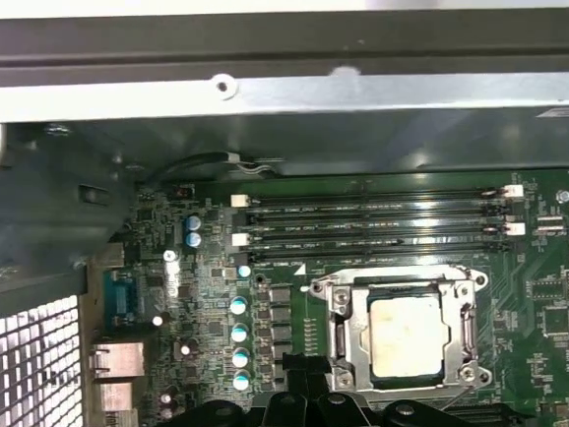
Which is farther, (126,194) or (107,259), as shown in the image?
(107,259)

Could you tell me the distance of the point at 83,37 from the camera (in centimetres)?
7.2

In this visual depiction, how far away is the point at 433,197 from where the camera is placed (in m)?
0.226

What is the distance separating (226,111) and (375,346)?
0.180 metres

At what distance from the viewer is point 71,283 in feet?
0.582

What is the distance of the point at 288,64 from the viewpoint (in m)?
0.074

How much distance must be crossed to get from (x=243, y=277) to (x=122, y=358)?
0.244ft

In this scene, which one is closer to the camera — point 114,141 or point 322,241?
point 114,141

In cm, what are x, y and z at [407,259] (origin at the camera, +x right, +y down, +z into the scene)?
(7.1, 2.7, 22.5)

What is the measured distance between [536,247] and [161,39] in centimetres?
23.8

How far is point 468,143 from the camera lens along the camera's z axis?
0.163 m

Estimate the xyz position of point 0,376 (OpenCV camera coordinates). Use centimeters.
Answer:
(-9.6, 5.5, 12.9)

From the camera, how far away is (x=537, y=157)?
20.4cm

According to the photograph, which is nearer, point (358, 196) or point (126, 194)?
point (126, 194)

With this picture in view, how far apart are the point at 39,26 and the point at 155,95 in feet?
0.080

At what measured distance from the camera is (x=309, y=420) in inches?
4.39

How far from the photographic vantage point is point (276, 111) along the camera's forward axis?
7.4cm

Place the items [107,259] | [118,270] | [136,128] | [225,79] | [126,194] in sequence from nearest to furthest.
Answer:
[225,79]
[136,128]
[126,194]
[107,259]
[118,270]

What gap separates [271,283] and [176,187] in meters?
0.077

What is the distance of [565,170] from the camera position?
231 mm

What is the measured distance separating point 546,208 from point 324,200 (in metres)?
0.133

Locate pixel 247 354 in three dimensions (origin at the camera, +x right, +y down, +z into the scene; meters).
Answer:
(-0.021, 0.080, 0.218)

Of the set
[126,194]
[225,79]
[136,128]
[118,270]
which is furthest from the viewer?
[118,270]
